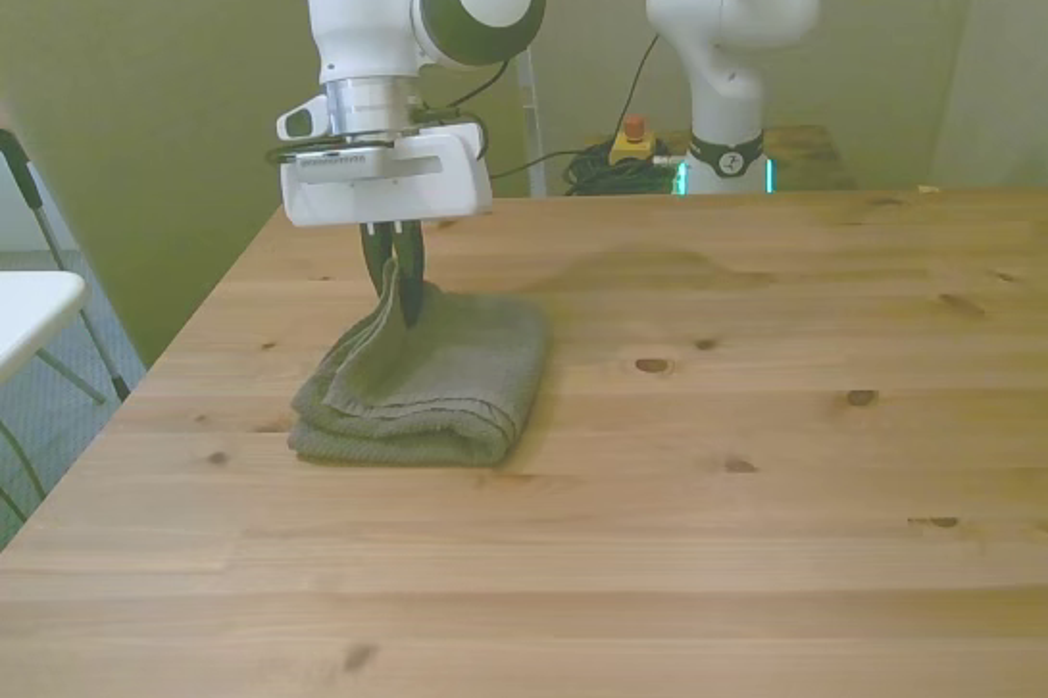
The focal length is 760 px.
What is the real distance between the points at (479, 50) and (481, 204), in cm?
13.5
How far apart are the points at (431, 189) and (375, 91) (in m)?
0.094
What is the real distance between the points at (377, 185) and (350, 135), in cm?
4.9
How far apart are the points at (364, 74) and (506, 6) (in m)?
0.140
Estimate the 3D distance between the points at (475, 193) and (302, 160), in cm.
17.3
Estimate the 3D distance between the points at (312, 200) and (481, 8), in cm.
25.1
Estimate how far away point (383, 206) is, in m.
0.678
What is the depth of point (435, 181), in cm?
66.1
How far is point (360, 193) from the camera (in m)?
0.683
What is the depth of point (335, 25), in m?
0.633
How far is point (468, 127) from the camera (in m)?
0.659
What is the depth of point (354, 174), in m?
0.684
